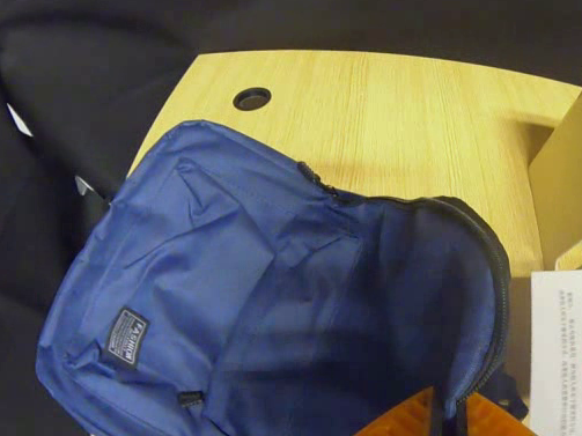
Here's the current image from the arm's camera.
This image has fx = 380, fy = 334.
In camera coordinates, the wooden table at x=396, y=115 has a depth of 513 mm.
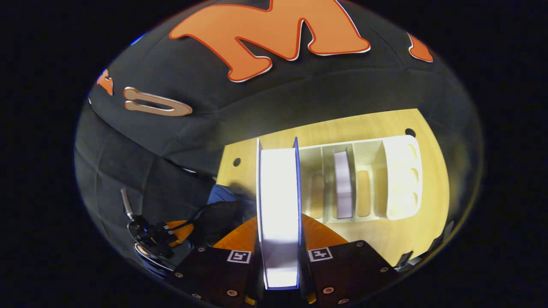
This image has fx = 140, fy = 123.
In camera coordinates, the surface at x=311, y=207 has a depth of 442 mm.
